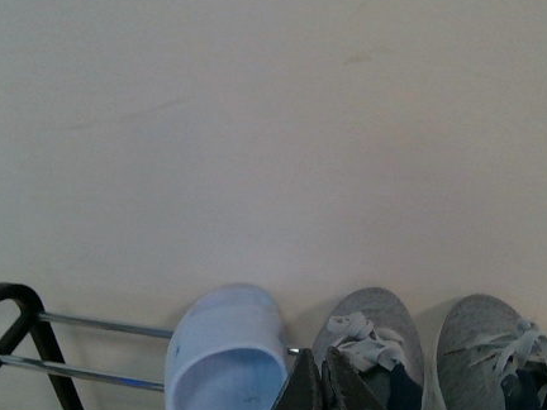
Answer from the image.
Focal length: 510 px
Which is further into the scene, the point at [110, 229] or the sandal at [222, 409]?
point at [110, 229]
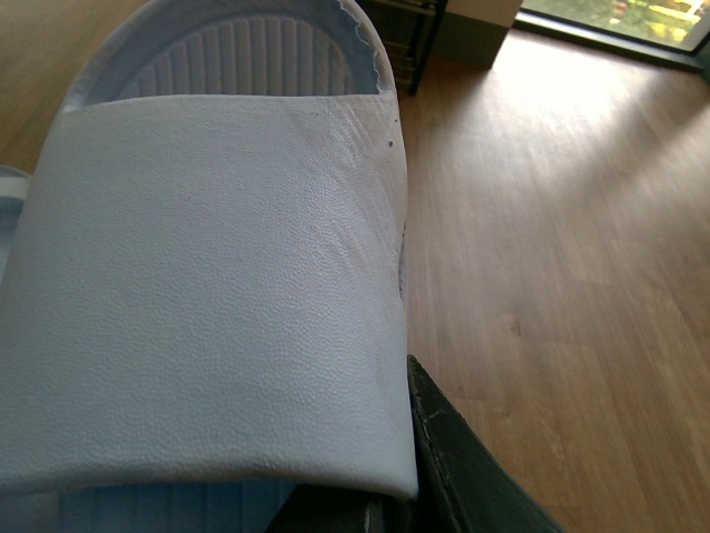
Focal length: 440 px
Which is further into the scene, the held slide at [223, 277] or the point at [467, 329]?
point at [467, 329]
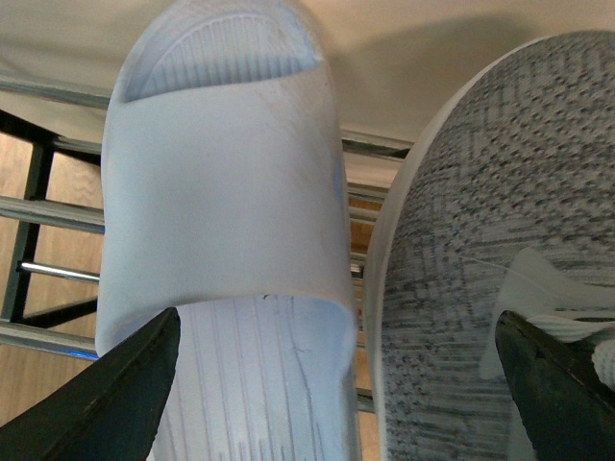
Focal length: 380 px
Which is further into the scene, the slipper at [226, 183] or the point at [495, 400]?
slipper at [226, 183]
